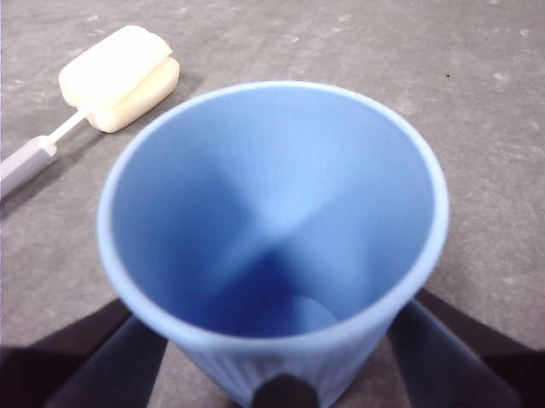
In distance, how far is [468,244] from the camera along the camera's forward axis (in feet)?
0.649

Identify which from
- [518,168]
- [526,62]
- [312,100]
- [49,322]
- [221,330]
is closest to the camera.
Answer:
[312,100]

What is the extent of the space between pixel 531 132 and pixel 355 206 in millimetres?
199

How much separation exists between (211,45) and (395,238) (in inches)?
12.73

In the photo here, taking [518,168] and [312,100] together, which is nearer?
[312,100]

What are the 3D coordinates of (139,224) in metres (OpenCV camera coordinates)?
(-0.034, 0.005, 0.099)

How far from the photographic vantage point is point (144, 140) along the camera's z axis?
0.101 metres

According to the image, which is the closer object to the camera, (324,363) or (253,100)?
(324,363)

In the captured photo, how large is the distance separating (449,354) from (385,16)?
1.250ft

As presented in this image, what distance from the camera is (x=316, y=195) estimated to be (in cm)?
13.5

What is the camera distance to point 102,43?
0.274 metres

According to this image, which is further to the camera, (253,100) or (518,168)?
(518,168)

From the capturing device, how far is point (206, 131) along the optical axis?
0.116m

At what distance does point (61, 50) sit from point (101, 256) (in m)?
0.384

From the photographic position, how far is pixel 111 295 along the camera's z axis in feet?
0.633

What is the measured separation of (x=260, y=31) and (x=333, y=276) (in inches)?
12.19

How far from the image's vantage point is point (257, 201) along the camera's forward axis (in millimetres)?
140

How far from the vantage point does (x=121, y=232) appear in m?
0.089

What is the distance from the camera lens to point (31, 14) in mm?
453

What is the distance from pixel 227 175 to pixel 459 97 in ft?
0.756

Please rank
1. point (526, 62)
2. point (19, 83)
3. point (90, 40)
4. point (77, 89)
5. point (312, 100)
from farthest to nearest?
point (90, 40) → point (19, 83) → point (526, 62) → point (77, 89) → point (312, 100)

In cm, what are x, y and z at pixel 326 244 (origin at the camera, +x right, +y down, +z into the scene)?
(2.0, 1.5, 14.6)

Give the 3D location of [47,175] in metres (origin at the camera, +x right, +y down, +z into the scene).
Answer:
(-0.148, -0.019, 0.258)
